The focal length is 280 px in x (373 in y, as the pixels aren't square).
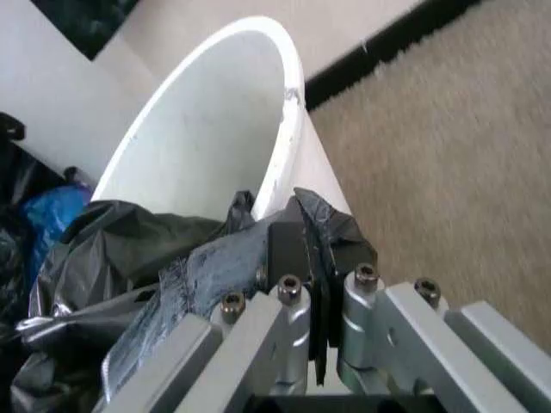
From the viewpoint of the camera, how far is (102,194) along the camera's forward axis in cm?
30.1

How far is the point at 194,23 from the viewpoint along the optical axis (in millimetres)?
491

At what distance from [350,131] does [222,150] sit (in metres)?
0.274

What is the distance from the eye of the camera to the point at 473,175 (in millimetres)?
367

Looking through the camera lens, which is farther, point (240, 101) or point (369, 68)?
point (369, 68)

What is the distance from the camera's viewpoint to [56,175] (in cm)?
73.4

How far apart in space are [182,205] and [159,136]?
0.068 m

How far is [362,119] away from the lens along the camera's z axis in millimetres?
514

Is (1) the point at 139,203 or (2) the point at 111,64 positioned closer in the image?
(1) the point at 139,203

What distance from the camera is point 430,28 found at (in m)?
0.485

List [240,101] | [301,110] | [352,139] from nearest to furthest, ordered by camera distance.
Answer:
[301,110] < [240,101] < [352,139]

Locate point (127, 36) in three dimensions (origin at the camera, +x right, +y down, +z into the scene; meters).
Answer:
(-0.266, -0.239, 0.509)

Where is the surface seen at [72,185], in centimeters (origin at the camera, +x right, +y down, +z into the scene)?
(-47.4, -4.2, 65.7)

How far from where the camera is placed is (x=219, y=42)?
0.279 m

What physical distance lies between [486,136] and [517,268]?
0.480ft

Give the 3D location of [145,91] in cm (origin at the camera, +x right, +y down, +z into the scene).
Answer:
(-26.6, -18.5, 58.3)

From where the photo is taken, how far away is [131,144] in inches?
12.59

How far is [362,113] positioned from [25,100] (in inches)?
27.94

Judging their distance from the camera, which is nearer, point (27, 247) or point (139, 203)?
point (139, 203)

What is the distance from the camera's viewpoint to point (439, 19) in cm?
47.4

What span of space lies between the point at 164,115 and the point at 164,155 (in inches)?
1.39

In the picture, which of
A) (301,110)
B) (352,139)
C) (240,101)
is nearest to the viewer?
(301,110)

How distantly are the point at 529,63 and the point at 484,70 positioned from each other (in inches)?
1.94
